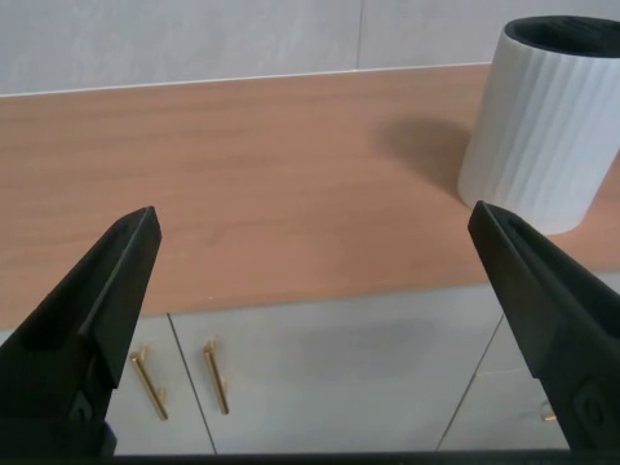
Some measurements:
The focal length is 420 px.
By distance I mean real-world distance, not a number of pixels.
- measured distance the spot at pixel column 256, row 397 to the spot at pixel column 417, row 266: 29 centimetres
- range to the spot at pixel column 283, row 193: 54 centimetres
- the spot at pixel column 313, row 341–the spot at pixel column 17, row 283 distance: 32 centimetres
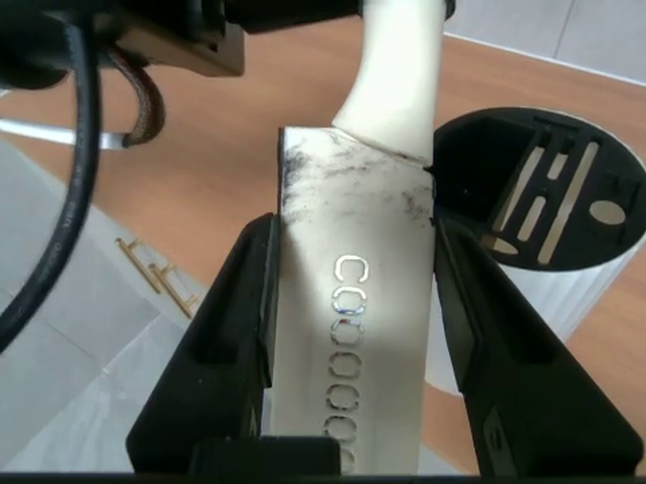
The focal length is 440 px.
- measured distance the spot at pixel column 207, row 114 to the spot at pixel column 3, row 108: 38 centimetres
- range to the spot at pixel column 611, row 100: 62 centimetres
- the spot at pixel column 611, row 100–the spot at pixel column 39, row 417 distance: 142 centimetres
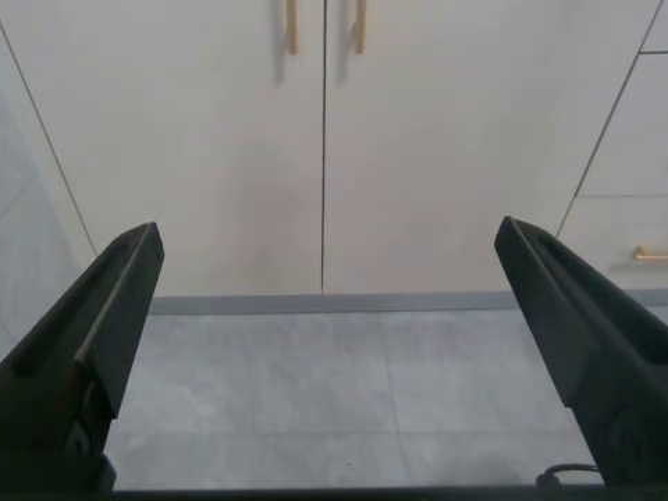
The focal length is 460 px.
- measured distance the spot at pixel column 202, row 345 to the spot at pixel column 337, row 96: 57 centimetres
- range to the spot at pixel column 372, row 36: 57 centimetres
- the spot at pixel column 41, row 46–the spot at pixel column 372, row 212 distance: 52 centimetres
